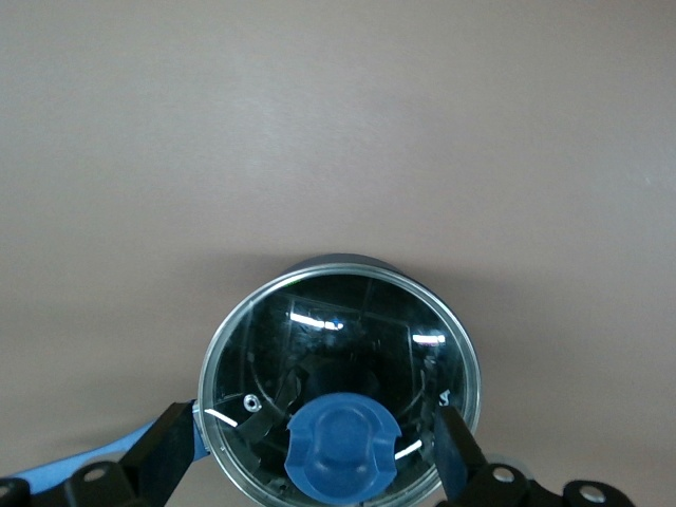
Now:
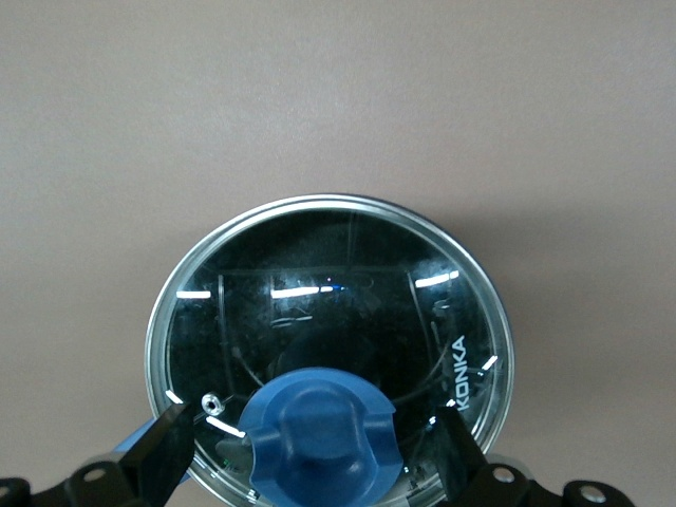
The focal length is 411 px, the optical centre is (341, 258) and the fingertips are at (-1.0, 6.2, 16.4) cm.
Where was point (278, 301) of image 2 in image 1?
[304, 333]
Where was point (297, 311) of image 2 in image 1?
[318, 342]
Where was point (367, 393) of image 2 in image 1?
[384, 417]
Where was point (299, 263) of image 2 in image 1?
[324, 304]
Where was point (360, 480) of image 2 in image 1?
[363, 479]
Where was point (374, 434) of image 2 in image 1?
[379, 448]
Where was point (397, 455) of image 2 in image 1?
[393, 466]
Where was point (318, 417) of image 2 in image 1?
[343, 429]
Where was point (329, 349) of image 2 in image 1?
[348, 377]
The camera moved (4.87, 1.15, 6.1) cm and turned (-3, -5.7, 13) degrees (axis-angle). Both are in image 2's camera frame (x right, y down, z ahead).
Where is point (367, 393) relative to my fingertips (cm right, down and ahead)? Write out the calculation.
Match in image 1: (384, 417)
Lens distortion: small
Corrected for the turn = (384, 417) rotated by (3, 5.7, -13) degrees = (457, 377)
Disparity in x = 457 - 367 = 90 px
Pixels from centre = 457 - 341 = 116 px
Depth = (focal length * move right - pixels from centre * move ahead) / disparity = (411 * 4.87 - 116 * 6.1) / 90 = (2001.57 - 707.6) / 90 = 1293.97 / 90 = 14.4 cm
Right of the camera = (x - centre x) * depth / focal length = (367 - 341) * 14.4 / 411 = 0.9 cm
Down from the camera = (y - centre y) * depth / focal length = (393 - 258) * 14.4 / 411 = 4.7 cm
Offset = (right, down, depth) - fingertips = (0.9, 4.7, 14.4) - (-1.0, 6.2, 16.4) = (1.9, -1.5, -2.0) cm
Between the fingers? maybe
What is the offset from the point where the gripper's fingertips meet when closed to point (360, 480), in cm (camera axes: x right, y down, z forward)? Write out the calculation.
Match in image 1: (363, 479)
Lens distortion: small
Corrected for the turn = (363, 479) rotated by (3, 5.7, -13) degrees = (449, 440)
Disparity in x = 449 - 360 = 89 px
Pixels from centre = 449 - 341 = 108 px
Depth = (focal length * move right - pixels from centre * move ahead) / disparity = (411 * 4.87 - 108 * 6.1) / 89 = (2001.57 - 658.8) / 89 = 1342.77 / 89 = 15.1 cm
Right of the camera = (x - centre x) * depth / focal length = (360 - 341) * 15.1 / 411 = 0.7 cm
Down from the camera = (y - centre y) * depth / focal length = (480 - 258) * 15.1 / 411 = 8.2 cm
Offset = (right, down, depth) - fingertips = (0.7, 8.2, 15.1) - (-1.0, 6.2, 16.4) = (1.7, 2.0, -1.3) cm
Between the fingers? no
